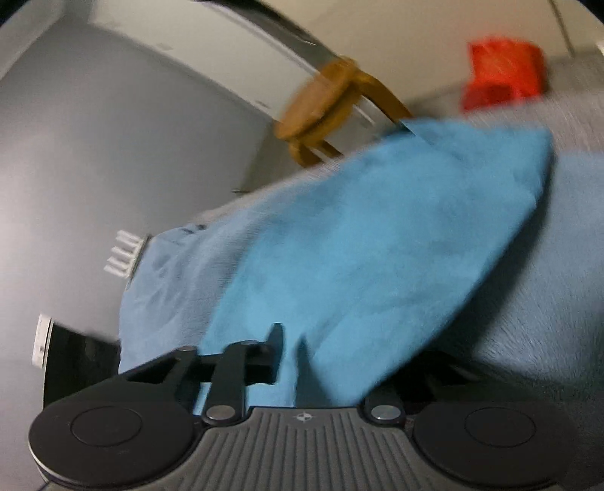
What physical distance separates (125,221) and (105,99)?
1090 millimetres

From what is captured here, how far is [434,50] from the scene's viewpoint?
853 millimetres

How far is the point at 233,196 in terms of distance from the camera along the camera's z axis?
219.2 cm

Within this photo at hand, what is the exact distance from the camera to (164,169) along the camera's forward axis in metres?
1.880

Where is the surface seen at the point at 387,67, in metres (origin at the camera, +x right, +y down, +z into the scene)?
(0.437, -0.976, 1.077)

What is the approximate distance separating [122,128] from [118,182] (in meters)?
0.464

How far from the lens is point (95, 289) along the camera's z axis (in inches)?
61.77

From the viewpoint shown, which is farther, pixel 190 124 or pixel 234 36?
pixel 190 124

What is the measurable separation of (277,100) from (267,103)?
0.122 meters

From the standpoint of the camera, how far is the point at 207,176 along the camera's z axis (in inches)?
81.56

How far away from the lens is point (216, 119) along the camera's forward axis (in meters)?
2.119

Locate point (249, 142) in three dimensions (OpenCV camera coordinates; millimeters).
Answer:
(-428, -1096, 2296)

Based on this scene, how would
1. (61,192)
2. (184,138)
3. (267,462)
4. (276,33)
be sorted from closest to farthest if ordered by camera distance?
(267,462), (276,33), (61,192), (184,138)

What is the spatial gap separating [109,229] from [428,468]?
2.120m

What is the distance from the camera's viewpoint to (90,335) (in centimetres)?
145.4

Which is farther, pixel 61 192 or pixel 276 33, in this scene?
pixel 61 192

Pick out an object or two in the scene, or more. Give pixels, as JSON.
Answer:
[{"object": "wooden stool", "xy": [324, 110]}]

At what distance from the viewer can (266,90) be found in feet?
6.846
